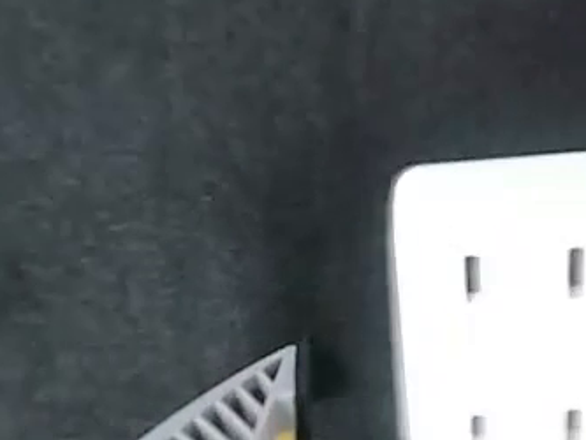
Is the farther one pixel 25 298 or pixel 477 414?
pixel 25 298

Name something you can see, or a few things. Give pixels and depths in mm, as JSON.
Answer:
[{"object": "white outlet socket", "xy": [520, 337], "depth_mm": 90}]

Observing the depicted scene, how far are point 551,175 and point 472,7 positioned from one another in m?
0.024

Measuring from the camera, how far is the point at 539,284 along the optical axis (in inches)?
3.45

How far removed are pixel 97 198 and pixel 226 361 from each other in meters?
0.031

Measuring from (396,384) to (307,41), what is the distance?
0.052m

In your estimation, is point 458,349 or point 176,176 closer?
point 458,349

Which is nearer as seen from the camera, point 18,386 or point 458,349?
point 458,349

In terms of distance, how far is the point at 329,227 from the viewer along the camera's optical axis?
112 millimetres

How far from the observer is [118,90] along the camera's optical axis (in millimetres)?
109

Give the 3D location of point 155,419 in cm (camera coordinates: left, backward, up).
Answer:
(2.1, -12.6, -3.1)

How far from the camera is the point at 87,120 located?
0.111 metres

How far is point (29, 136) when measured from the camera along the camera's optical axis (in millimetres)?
113

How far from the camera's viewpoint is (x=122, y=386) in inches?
4.89

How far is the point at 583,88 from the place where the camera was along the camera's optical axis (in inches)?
4.02

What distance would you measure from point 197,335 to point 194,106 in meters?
0.034

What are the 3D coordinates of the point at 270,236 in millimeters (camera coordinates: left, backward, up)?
(3, -113, -2)

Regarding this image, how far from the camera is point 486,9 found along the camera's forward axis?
0.100 meters
